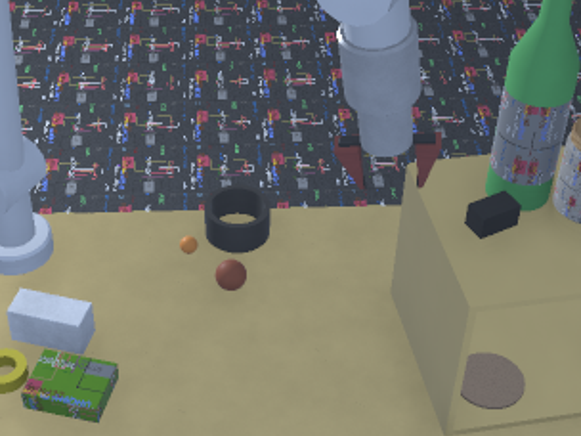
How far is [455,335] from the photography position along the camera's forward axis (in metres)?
1.269

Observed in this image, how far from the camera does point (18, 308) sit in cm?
141.9

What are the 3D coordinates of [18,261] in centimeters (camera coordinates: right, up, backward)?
(-36.7, -5.8, -151.8)

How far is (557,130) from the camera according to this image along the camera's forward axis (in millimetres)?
1259

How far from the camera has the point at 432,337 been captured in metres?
1.359

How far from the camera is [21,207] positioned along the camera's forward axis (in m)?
1.496

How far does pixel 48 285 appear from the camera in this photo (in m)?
1.526

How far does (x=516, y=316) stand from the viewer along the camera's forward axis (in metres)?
1.498

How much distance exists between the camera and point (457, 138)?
9.680 ft

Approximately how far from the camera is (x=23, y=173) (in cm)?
146.0
